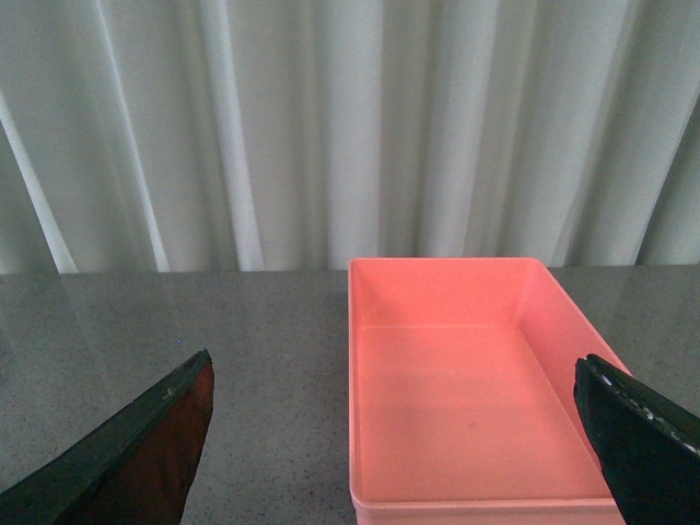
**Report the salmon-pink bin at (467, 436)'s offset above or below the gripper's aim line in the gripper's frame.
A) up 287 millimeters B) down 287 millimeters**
B)

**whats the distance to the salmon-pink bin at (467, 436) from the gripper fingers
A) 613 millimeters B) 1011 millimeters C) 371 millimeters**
C)

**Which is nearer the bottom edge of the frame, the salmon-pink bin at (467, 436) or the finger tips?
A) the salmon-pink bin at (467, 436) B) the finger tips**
A)

